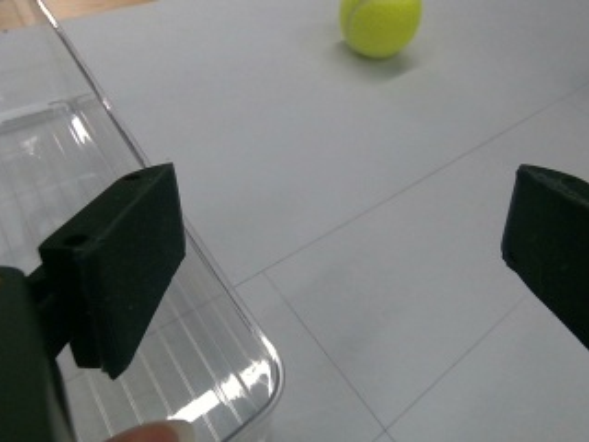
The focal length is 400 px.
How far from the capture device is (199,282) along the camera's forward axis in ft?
0.631

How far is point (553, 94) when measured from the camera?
1.085ft

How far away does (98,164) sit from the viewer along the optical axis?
0.767ft

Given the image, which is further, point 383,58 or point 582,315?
point 383,58

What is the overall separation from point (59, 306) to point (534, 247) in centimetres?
9.6

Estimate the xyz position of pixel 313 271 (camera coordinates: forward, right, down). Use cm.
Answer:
(20.2, 1.0, 2.6)

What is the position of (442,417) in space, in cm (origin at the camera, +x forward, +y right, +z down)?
(16.4, 6.3, 8.3)

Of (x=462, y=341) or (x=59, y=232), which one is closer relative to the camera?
(x=59, y=232)

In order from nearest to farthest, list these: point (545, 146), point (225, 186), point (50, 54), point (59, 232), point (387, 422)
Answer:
point (59, 232) → point (387, 422) → point (225, 186) → point (545, 146) → point (50, 54)

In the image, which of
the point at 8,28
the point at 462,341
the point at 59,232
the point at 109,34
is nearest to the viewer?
the point at 59,232

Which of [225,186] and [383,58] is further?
[383,58]

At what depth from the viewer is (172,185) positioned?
0.097 meters

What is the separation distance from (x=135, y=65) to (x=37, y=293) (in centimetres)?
27.8

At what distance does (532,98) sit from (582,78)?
0.078m

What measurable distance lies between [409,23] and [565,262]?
280mm

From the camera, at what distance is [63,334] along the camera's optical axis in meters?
0.071

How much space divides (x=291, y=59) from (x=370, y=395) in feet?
0.862

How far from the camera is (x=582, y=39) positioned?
1.321ft

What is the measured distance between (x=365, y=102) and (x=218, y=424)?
237 mm

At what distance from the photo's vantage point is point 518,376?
177 mm

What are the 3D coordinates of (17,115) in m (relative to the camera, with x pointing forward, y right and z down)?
(0.262, -0.176, -0.068)

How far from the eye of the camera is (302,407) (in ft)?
0.531

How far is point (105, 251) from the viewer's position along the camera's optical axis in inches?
2.74
